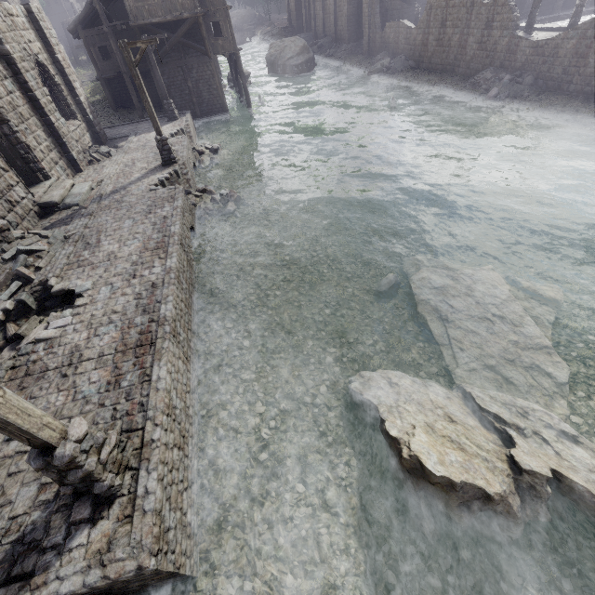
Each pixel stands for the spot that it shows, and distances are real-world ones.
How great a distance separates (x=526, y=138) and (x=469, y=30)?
46.8ft

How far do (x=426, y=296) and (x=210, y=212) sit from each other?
1032 cm

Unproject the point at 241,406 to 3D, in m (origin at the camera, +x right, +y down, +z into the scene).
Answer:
(-1.35, 2.63, 7.16)

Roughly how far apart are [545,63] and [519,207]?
1484cm

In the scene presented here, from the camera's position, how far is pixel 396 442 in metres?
5.38

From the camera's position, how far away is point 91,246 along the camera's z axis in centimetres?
1015

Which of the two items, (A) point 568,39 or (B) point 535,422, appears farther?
(A) point 568,39

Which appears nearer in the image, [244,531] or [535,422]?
[244,531]

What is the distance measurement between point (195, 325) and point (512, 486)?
8034mm

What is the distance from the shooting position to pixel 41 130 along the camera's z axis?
549 inches

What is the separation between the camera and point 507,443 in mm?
5547

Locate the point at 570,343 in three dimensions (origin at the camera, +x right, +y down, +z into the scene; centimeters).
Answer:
(718, 121, 783)

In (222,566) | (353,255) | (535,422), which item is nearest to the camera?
(222,566)

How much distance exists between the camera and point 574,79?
18.2 m

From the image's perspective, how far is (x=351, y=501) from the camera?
5730 mm

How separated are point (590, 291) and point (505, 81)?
20.1 m

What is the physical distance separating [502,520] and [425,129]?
22577mm

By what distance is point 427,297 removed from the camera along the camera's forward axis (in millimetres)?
8992

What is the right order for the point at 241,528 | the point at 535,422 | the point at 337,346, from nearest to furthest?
the point at 241,528
the point at 535,422
the point at 337,346

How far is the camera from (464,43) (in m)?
24.3

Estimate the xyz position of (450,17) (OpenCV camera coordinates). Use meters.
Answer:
(12.74, -23.35, 24.78)

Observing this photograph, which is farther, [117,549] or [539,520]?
[539,520]

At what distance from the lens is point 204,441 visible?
21.8ft
